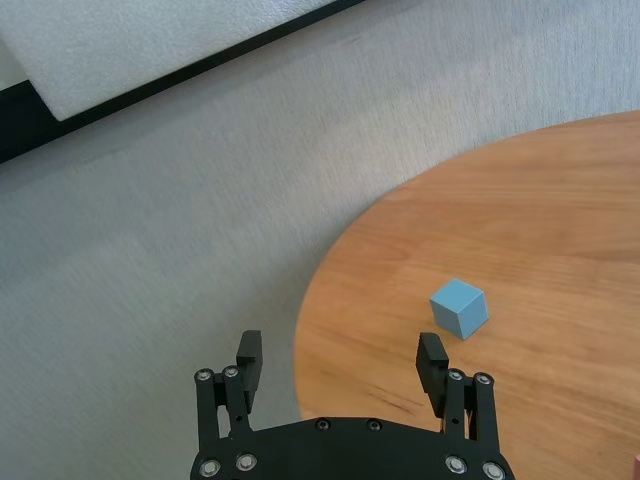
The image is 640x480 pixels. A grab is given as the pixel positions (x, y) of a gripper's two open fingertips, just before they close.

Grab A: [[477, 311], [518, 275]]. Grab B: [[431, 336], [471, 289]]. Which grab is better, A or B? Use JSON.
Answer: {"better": "B", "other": "finger_hits_object"}

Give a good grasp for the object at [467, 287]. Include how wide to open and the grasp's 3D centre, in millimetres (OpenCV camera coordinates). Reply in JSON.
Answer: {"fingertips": [[425, 341], [488, 289]], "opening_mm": 74, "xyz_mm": [118, 58, 322]}

